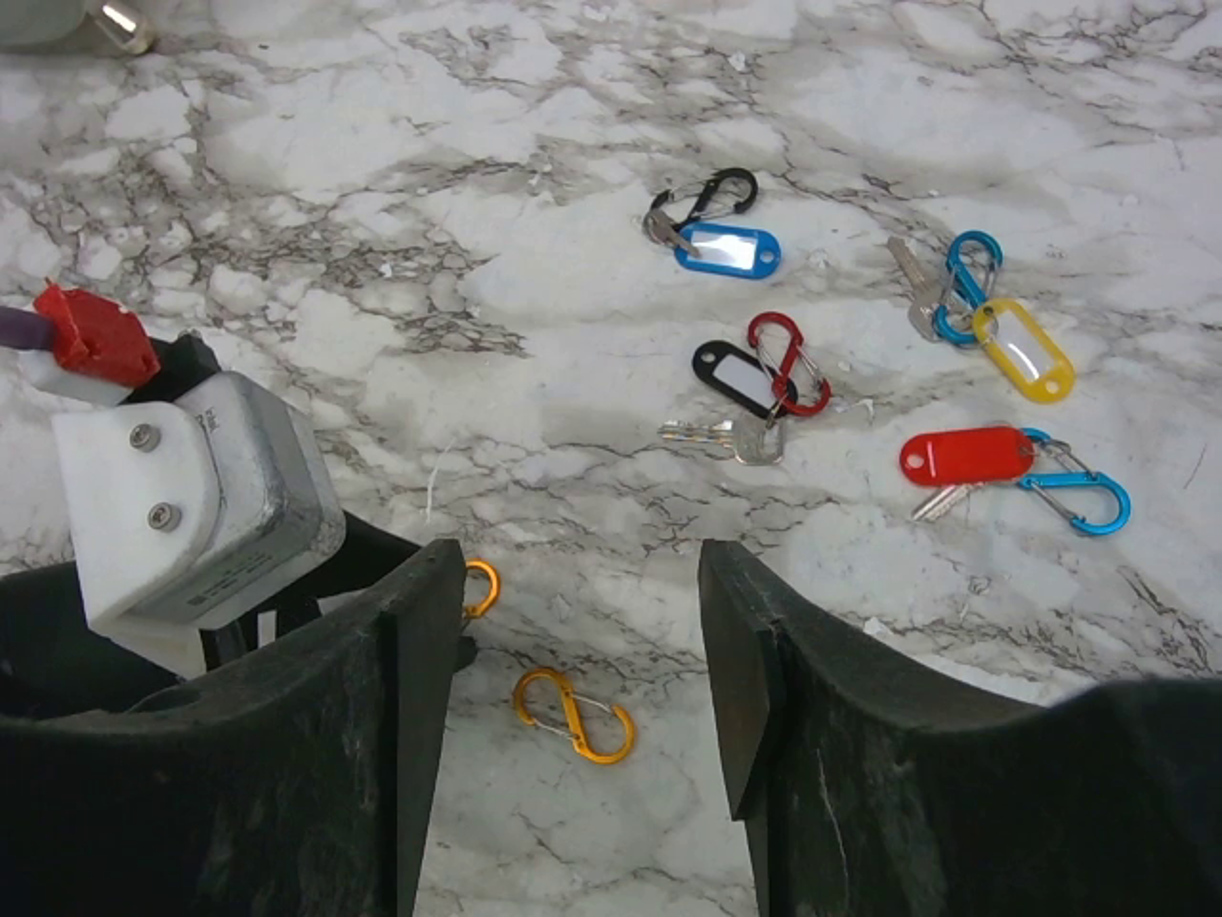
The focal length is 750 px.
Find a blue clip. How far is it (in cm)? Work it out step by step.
Position in the image: (1075, 476)
Edges: (1052, 506), (1084, 463)
Size in the image = √((1084 - 1052)² + (506 - 463)²) = 54 px
Physical size ≈ 2.0 cm
Distance from the camera = focal length × physical size / size in the image = 750 × 2.0 / 54 = 27.8 cm
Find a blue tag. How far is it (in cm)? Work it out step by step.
Position in the image: (732, 249)
Edges: (694, 246), (779, 257)
Size in the image = √((779 - 694)² + (257 - 246)²) = 86 px
Physical size ≈ 3.9 cm
Distance from the camera = focal length × physical size / size in the image = 750 × 3.9 / 86 = 34.0 cm
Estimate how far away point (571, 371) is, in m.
0.340
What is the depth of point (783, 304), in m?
0.331
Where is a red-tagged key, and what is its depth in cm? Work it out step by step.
Position in the image: (986, 453)
Edges: (965, 431), (970, 482)
Size in the image = √((970 - 965)² + (482 - 431)²) = 51 px
Physical size ≈ 2.0 cm
Distance from the camera = focal length × physical size / size in the image = 750 × 2.0 / 51 = 29.4 cm
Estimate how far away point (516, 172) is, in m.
0.378
